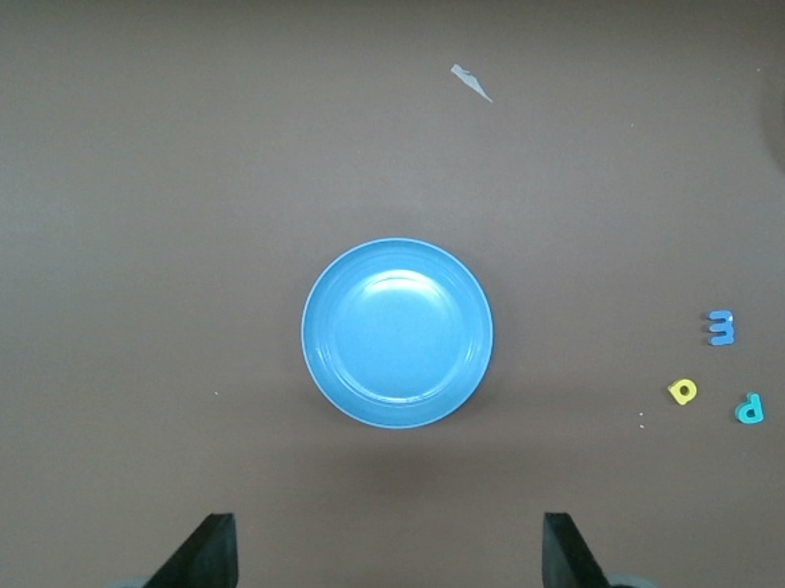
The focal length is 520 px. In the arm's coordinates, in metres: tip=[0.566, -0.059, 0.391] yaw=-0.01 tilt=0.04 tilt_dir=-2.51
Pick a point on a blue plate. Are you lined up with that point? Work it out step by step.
Blue plate: pixel (397, 333)
Where the gripper would land: (427, 344)
Offset right in the picture ≈ -0.031 m
Offset up in the picture ≈ 0.013 m
Picture right, in the arm's axes = (cos(yaw), sin(yaw)) = (cos(-0.01), sin(-0.01)) = (1.000, -0.010)
Picture up, in the arm's axes = (-sin(yaw), cos(yaw)) = (0.010, 1.000)
Move = offset right · picture right + offset up · picture up = -0.031 · (1.000, -0.010) + 0.013 · (0.010, 1.000) = (-0.031, 0.013) m
New position = tip + move = (0.566, -0.059) + (-0.031, 0.013) = (0.535, -0.046) m
Distance to move = √((-0.031)² + 0.013²) = 0.034 m
Lined up (within 0.02 m)? 0.034 ≥ 0.02, so no
